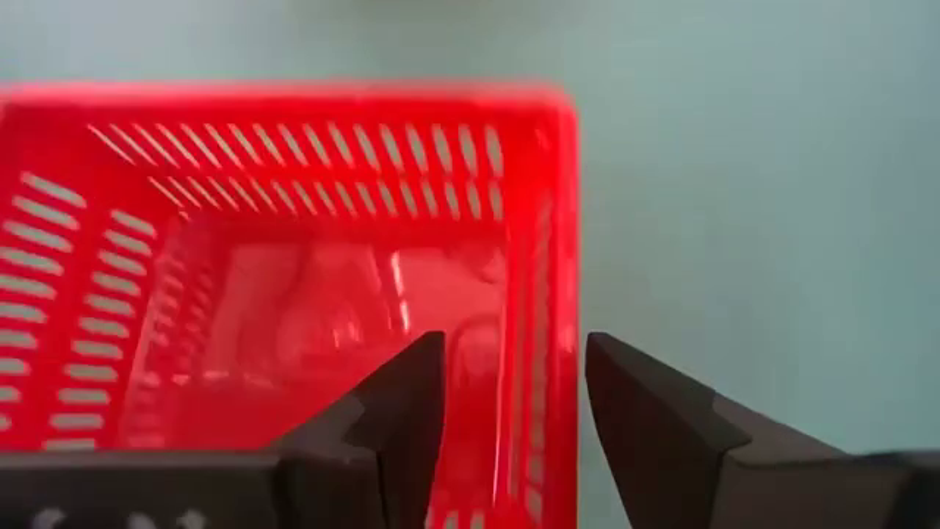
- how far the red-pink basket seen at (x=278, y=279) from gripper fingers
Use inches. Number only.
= 3.8
